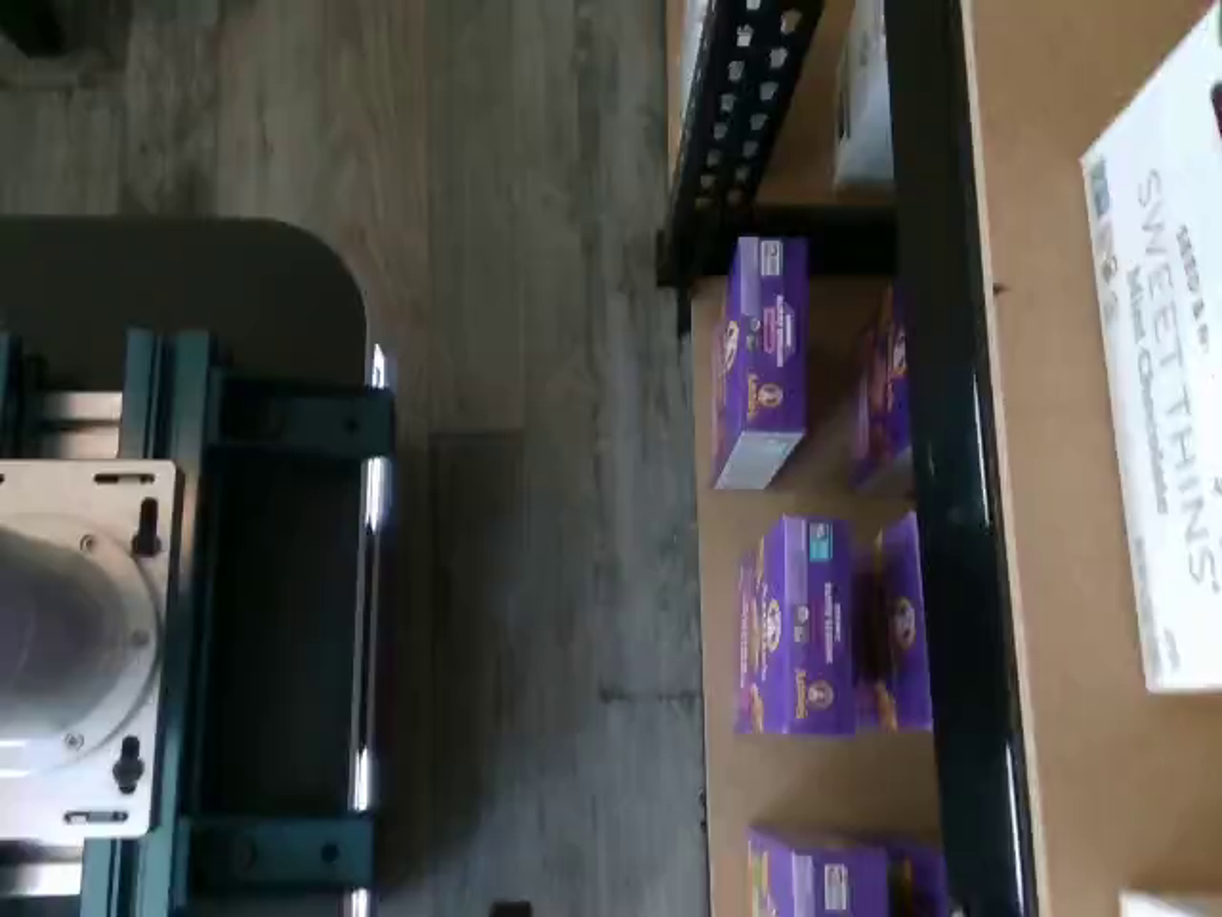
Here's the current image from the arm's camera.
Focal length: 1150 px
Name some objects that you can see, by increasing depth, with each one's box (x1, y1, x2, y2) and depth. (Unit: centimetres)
1. white snack box: [1081, 4, 1222, 692]; 27.4 cm
2. purple snack box: [748, 829, 890, 917]; 70.4 cm
3. black metal shelf: [659, 0, 1039, 917]; 72.2 cm
4. purple snack box: [737, 516, 855, 736]; 73.5 cm
5. purple snack box: [712, 237, 810, 489]; 78.1 cm
6. purple snack box: [855, 512, 934, 730]; 81.0 cm
7. purple snack box: [853, 288, 911, 495]; 86.5 cm
8. white snack box: [834, 0, 894, 189]; 92.6 cm

